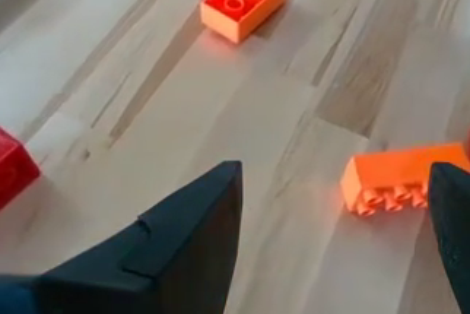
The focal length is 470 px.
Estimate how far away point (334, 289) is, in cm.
23.5
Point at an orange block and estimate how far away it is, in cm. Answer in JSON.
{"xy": [383, 181], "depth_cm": 24.3}
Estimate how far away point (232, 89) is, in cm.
30.3
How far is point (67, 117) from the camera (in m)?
0.276
